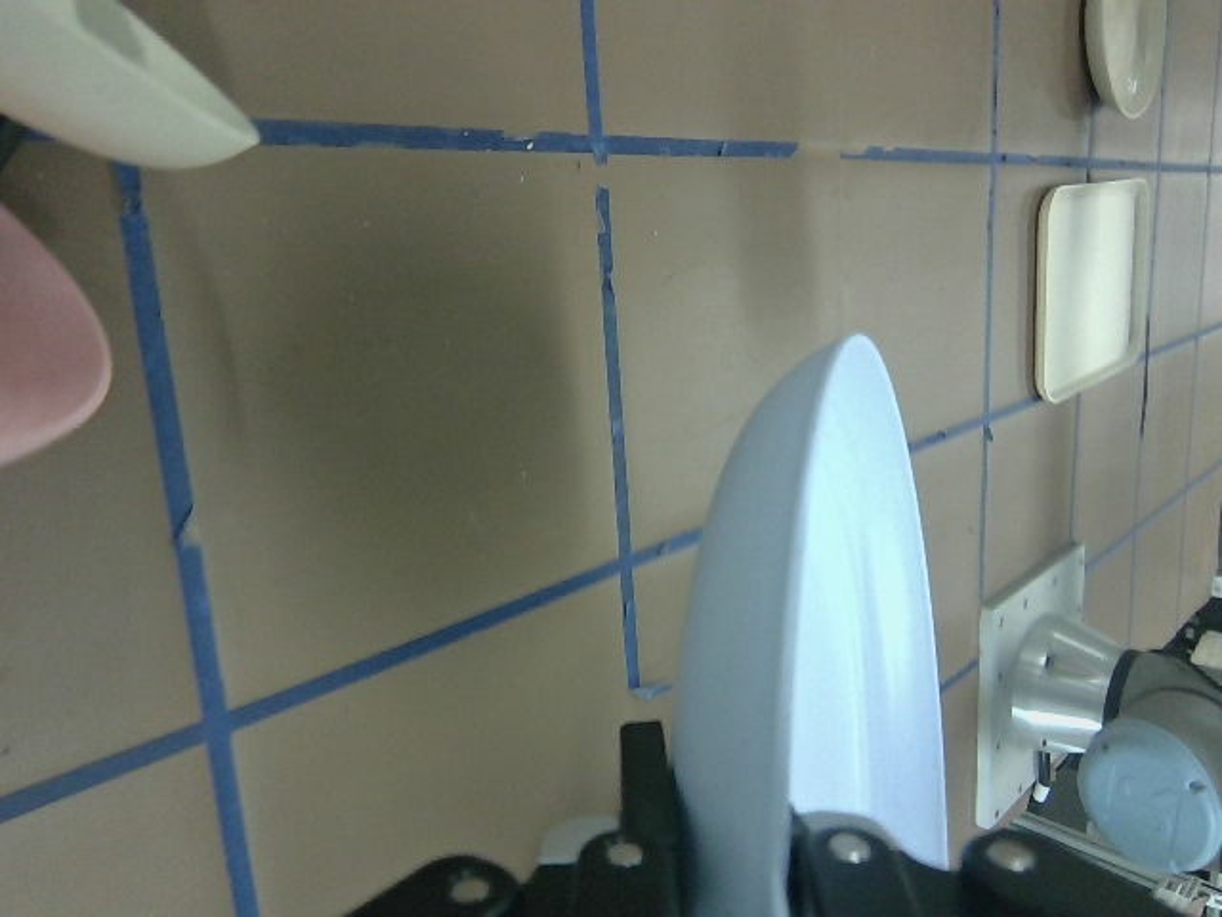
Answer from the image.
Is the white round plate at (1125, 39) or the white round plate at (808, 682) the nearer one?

The white round plate at (808, 682).

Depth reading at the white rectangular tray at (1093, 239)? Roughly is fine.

0.99 m.

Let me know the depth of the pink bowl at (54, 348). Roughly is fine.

0.25 m.

